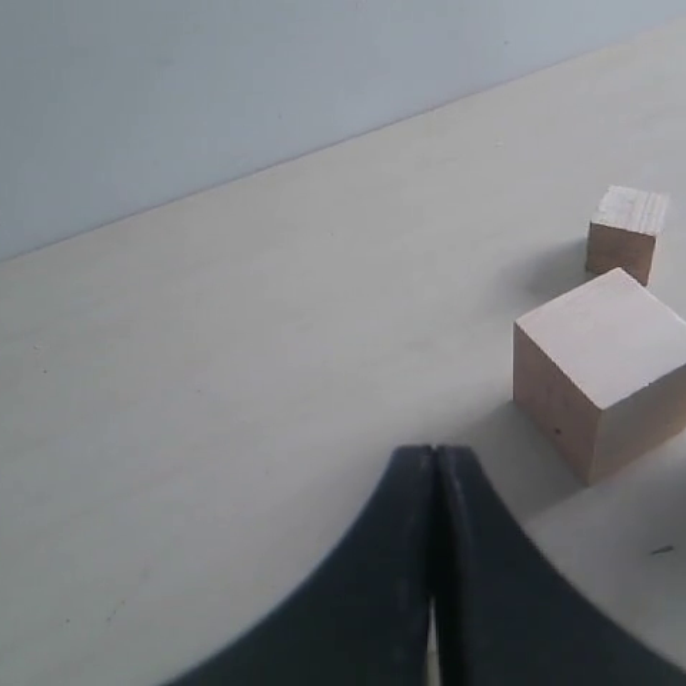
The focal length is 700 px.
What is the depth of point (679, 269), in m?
0.547
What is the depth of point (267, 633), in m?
0.066
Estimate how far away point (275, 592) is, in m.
0.392
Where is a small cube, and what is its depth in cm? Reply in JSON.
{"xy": [609, 365], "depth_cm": 38.6}
